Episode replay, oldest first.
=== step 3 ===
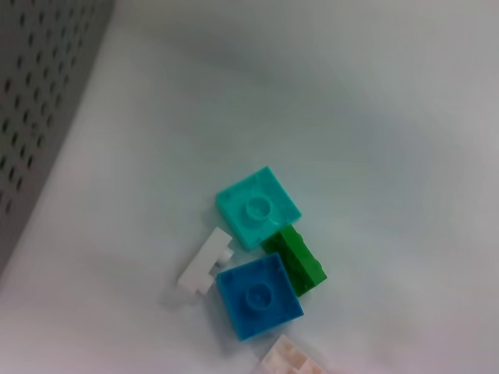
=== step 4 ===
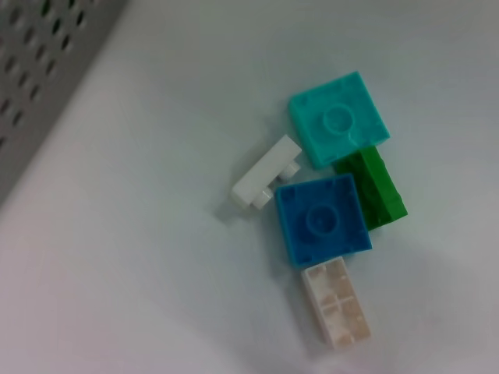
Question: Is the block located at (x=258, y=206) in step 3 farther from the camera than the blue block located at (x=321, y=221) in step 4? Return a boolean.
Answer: true

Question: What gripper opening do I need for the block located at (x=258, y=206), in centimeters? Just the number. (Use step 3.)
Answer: 3.4

